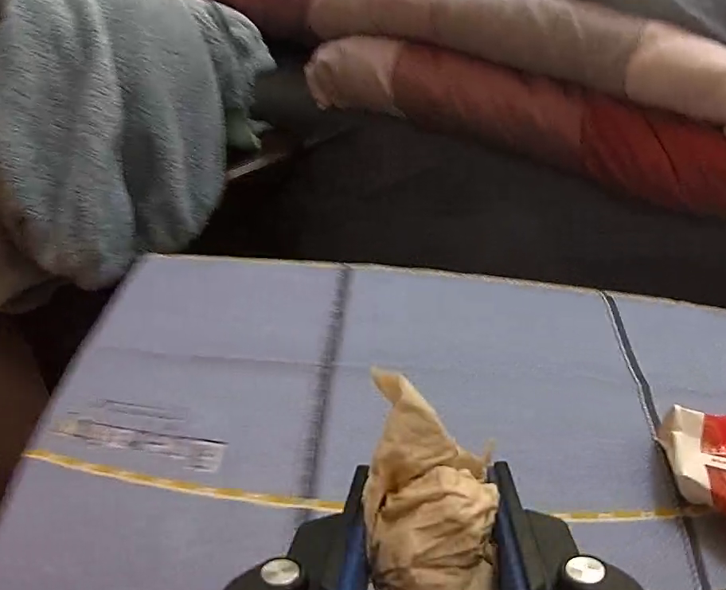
which farther the spot at x=48, y=196 or the spot at x=570, y=322 = The spot at x=48, y=196
the spot at x=134, y=478 distance from viewpoint = 0.185 m
depth order the spot at x=481, y=1 vs the spot at x=695, y=366 - farther = The spot at x=481, y=1
the spot at x=587, y=64 depth estimate = 0.378 m
